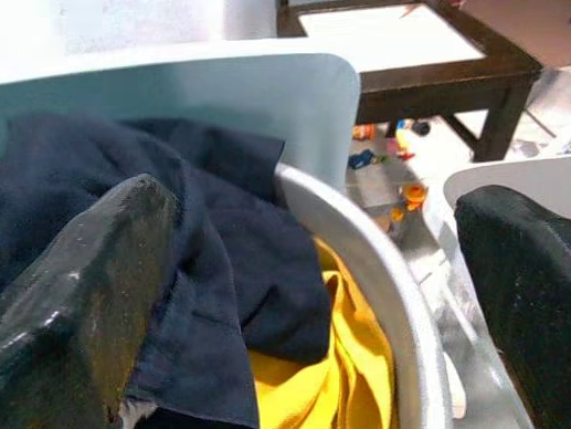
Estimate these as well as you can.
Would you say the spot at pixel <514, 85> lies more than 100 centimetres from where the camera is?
No.
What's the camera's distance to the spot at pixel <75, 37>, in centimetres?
About 99.8 centimetres.
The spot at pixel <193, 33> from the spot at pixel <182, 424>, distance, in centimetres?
About 102.3 centimetres.
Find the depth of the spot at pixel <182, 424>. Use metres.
About 0.179 metres.
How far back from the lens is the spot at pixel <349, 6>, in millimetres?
About 926 millimetres.
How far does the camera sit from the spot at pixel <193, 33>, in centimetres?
About 104.5 centimetres.
